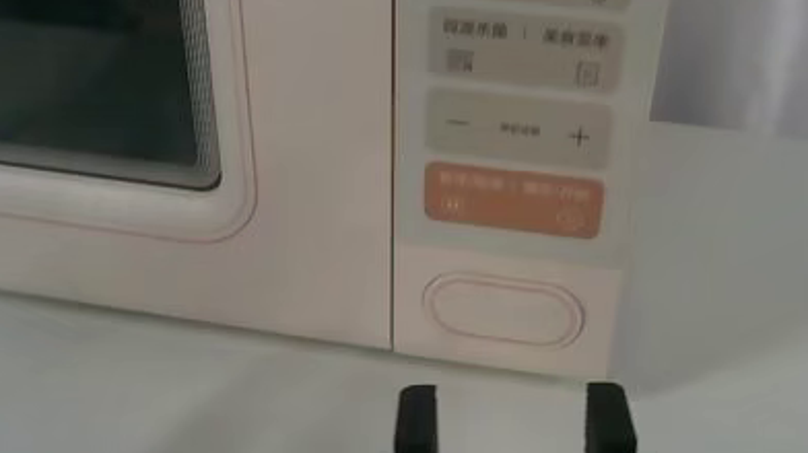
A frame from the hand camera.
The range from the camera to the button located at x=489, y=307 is 290 millimetres.
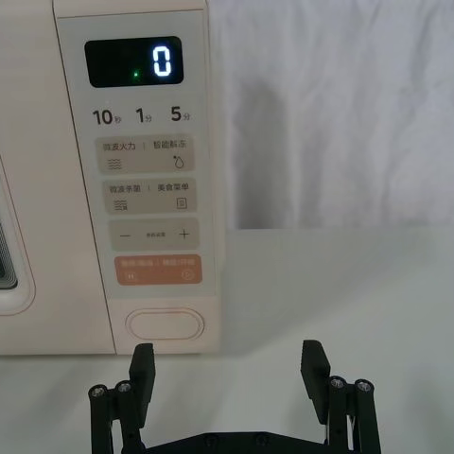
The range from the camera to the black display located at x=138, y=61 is 201 millimetres.
